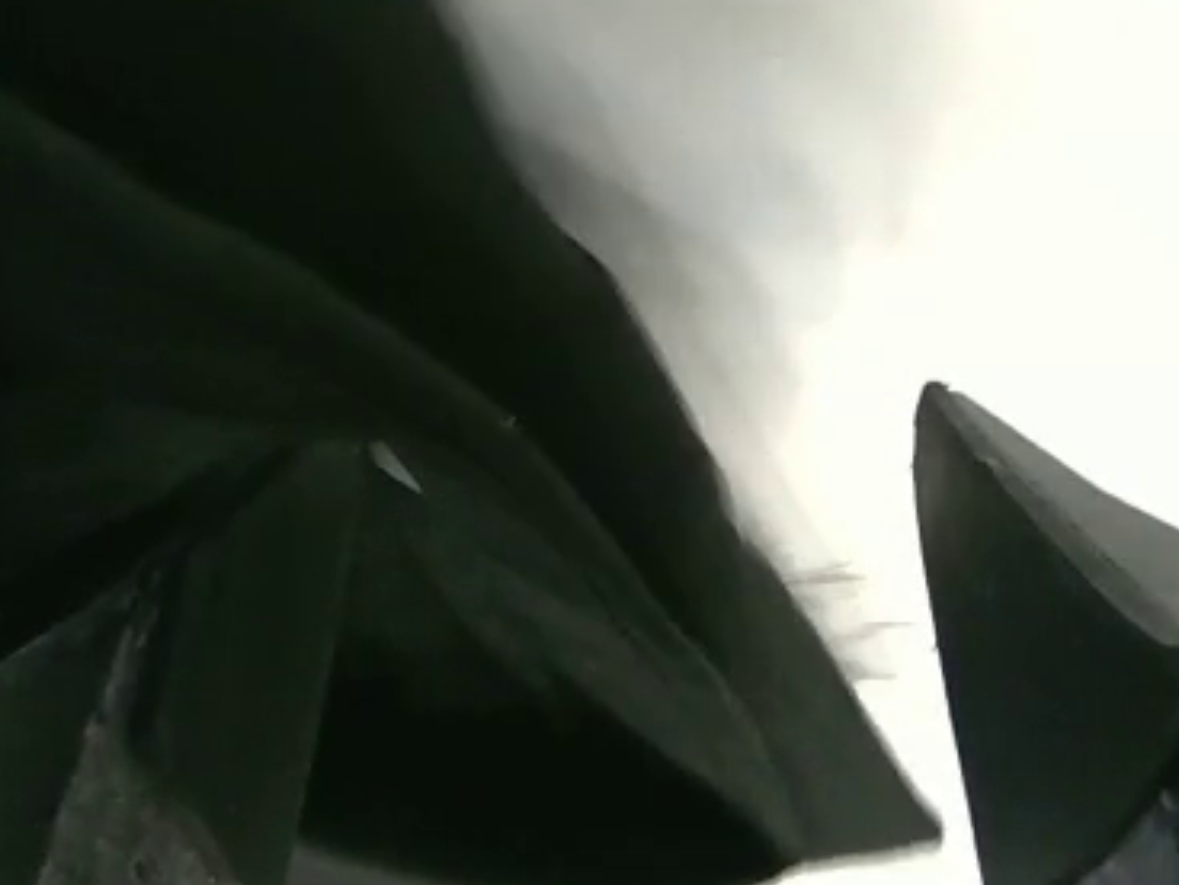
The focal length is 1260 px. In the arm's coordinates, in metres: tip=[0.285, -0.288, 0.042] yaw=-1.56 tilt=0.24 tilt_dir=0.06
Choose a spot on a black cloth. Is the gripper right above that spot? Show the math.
Black cloth: pixel (56, 168)
Spot straight below the gripper: (635, 289)
Error right in the image ≈ -0.063 m
Error up in the image ≈ 0.031 m
Image right, in the arm's axes = (cos(yaw), sin(yaw)) = (cos(-1.56), sin(-1.56)) = (0.011, -1.000)
Image up, in the arm's axes = (-sin(yaw), cos(yaw)) = (1.000, 0.011)
Move = error right × image right + error up × image up = -0.063 × (0.011, -1.000) + 0.031 × (1.000, 0.011) = (0.030, 0.063) m
New position = tip + move = (0.285, -0.288) + (0.030, 0.063) = (0.315, -0.225) m
Distance to move = √(0.030² + 0.063²) = 0.070 m
Lined up (within 0.02 m)? 0.070 ≥ 0.02, so no
